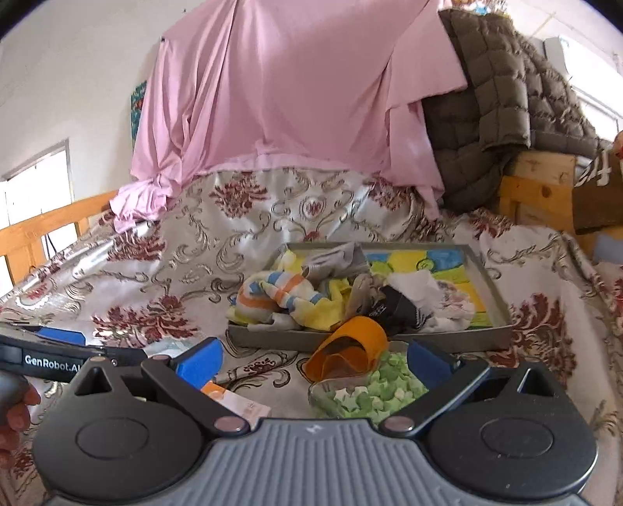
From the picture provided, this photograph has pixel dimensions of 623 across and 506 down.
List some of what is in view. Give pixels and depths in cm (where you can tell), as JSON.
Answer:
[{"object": "quilted brown coat", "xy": [491, 105], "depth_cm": 49.9}, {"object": "striped cloth", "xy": [273, 292], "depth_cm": 33.6}, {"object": "pink sheet", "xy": [296, 89], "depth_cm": 89.6}, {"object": "grey tray", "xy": [495, 296], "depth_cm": 34.0}, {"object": "orange band", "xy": [349, 346]}]

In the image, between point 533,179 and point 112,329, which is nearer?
point 112,329

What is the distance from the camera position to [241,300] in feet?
1.103

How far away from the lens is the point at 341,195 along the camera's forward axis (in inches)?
25.18

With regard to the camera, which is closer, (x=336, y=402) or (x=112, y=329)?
(x=336, y=402)

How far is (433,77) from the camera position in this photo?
607 millimetres

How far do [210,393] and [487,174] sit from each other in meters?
0.730

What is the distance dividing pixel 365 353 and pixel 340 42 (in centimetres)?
111.5

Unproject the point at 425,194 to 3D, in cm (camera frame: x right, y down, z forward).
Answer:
(27.7, -19.1, 67.3)

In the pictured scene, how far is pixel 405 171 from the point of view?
2.296ft

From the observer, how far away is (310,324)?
1.032 feet

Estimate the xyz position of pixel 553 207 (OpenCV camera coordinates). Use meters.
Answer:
(0.460, -0.122, 0.408)

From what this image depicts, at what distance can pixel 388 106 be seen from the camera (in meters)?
0.704

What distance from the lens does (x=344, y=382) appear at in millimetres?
227

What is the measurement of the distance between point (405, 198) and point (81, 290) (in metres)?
0.696

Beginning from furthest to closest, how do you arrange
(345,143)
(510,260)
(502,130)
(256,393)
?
(345,143), (502,130), (510,260), (256,393)

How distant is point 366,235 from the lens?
0.587 meters

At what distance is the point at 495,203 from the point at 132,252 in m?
0.864
